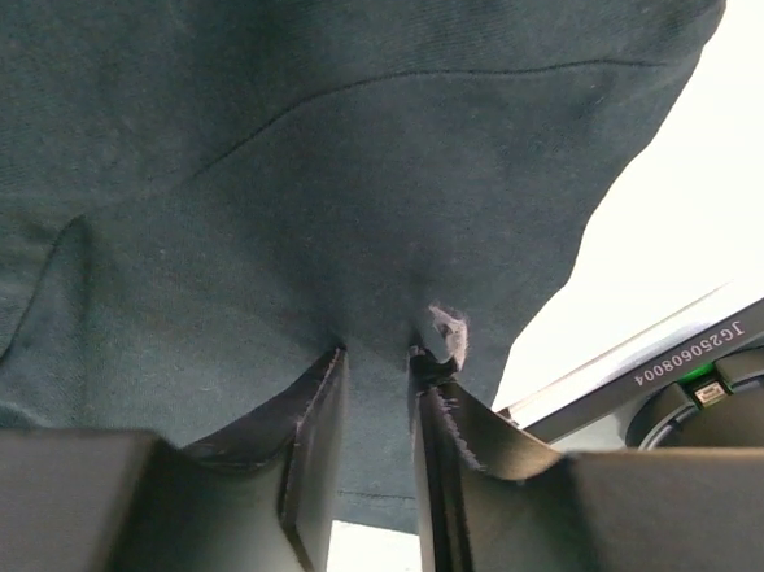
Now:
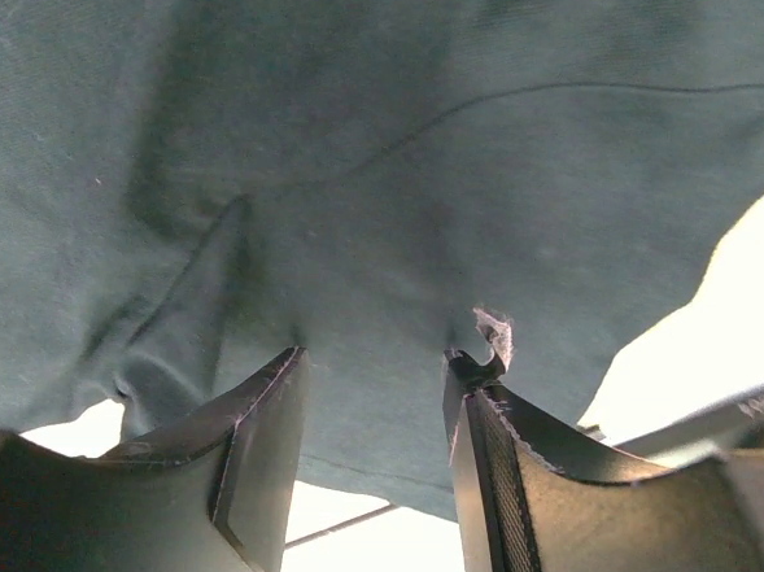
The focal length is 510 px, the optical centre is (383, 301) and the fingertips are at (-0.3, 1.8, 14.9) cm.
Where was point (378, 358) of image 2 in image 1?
[269, 373]
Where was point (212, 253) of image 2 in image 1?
[55, 282]
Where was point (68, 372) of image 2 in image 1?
out of view
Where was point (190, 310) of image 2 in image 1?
[41, 347]
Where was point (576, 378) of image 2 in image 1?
[474, 371]
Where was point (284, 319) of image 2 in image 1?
[157, 344]
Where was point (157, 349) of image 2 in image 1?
[9, 393]
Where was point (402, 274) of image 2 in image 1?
[270, 284]
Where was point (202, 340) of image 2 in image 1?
[60, 377]
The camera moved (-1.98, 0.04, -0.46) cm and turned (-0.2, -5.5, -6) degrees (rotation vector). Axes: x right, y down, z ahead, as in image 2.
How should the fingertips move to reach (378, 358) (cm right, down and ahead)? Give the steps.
Same point in image 1: (269, 373)
Lens distortion: small
With the camera's turn undone = (269, 373) rotated by (0.2, 5.5, 6) degrees = (313, 360)
Parallax in x = 313 - 378 = -65 px
Pixels from centre = 313 - 383 = -70 px
Depth = (focal length * move right - pixels from centre * move ahead) / parallax = (510 * (-1.98) - (-70) * (-0.46)) / (-65) = (-1009.8 - 32.2) / (-65) = -1042 / (-65) = 16.0 cm
Right of the camera = (x - centre x) * depth / focal length = (378 - 383) * 16.0 / 510 = -0.2 cm
Down from the camera = (y - centre y) * depth / focal length = (358 - 301) * 16.0 / 510 = 1.8 cm
Offset = (right, down, depth) - fingertips = (-0.2, 1.8, 16.0) - (-0.3, 1.8, 14.9) = (0.1, 0.0, 1.1) cm
Between the fingers? maybe
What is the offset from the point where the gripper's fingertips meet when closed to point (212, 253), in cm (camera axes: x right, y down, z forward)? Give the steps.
Same point in image 1: (55, 282)
Lens distortion: small
With the camera's turn undone = (55, 282) rotated by (0.2, 5.5, 6) degrees = (124, 251)
Parallax in x = 124 - 212 = -88 px
Pixels from centre = 124 - 383 = -259 px
Depth = (focal length * move right - pixels from centre * move ahead) / parallax = (510 * (-1.98) - (-259) * (-0.46)) / (-88) = (-1009.8 - 119.14) / (-88) = -1128.94 / (-88) = 12.8 cm
Right of the camera = (x - centre x) * depth / focal length = (212 - 383) * 12.8 / 510 = -4.3 cm
Down from the camera = (y - centre y) * depth / focal length = (253 - 301) * 12.8 / 510 = -1.2 cm
Offset = (right, down, depth) - fingertips = (-4.3, -1.2, 12.8) - (-0.3, 1.8, 14.9) = (-4.0, -3.0, -2.1) cm
Between the fingers? no
